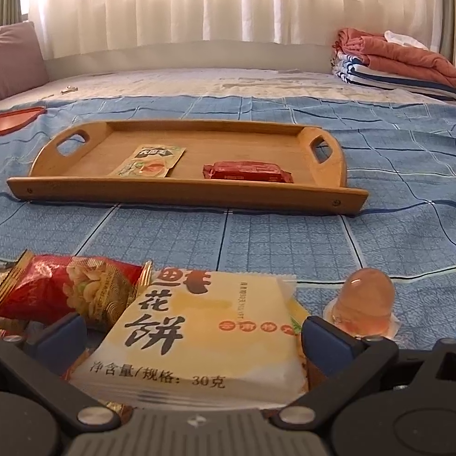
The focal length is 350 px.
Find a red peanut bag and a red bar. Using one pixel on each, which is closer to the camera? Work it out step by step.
Red peanut bag: pixel (67, 292), depth ≈ 17.6 cm
Red bar: pixel (246, 170), depth ≈ 34.2 cm
Depths: 17.6 < 34.2
Answer: red peanut bag
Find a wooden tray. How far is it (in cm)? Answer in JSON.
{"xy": [54, 183], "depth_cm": 33.3}
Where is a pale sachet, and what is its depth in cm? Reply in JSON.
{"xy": [149, 161], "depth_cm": 39.1}
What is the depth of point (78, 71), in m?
1.63
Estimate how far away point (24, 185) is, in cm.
33.8
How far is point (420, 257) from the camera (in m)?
0.24
